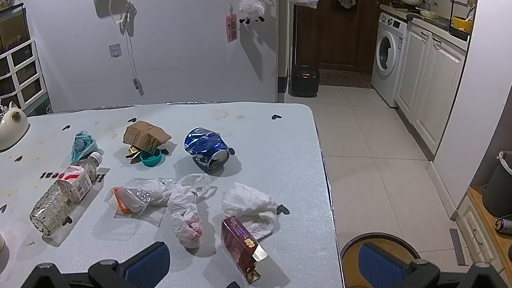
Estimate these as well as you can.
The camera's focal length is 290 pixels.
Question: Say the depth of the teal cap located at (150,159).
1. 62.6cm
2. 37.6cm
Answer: 1

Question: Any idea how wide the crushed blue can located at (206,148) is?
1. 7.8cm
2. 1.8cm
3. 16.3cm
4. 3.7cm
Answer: 1

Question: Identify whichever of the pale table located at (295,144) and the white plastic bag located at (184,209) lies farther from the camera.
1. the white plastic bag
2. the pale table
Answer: 2

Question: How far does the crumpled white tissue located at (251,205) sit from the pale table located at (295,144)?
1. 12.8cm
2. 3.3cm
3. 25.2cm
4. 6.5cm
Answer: 3

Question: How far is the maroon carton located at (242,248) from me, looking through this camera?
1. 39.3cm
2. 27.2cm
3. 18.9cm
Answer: 1

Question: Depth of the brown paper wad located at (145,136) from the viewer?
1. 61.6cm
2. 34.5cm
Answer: 1

